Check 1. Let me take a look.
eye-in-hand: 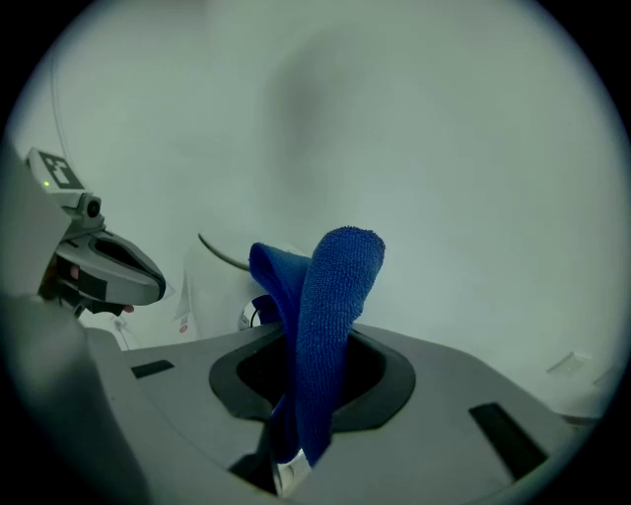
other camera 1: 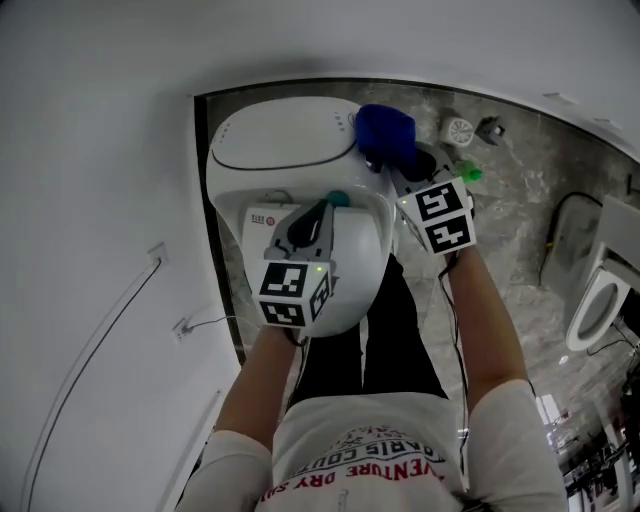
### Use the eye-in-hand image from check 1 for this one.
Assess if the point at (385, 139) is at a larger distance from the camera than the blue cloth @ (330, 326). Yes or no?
yes

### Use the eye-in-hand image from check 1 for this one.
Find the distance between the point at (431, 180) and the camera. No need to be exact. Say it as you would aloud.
twenty-one centimetres

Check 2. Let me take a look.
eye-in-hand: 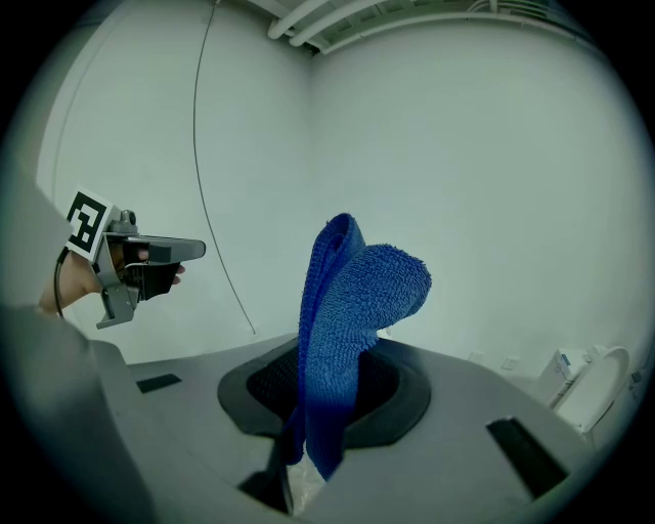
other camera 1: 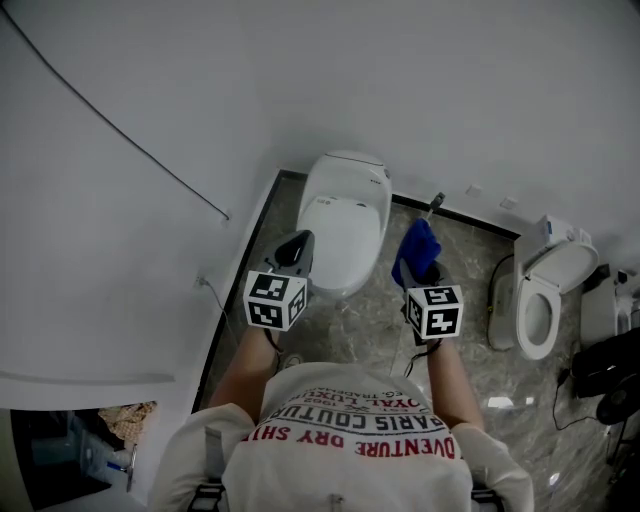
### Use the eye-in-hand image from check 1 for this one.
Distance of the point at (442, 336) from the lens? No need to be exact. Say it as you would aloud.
twenty-eight centimetres

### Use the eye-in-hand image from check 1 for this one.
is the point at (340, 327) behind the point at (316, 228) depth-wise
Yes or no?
no

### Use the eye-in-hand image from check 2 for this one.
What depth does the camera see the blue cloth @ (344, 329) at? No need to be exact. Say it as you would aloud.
six centimetres

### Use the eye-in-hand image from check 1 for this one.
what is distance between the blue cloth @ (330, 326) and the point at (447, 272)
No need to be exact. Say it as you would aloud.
thirty-one centimetres

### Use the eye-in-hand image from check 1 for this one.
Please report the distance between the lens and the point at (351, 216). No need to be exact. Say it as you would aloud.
twenty-seven centimetres

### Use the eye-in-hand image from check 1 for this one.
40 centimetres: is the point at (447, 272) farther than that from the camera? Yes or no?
no

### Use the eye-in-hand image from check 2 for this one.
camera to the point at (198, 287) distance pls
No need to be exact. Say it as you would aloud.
sixty-two centimetres

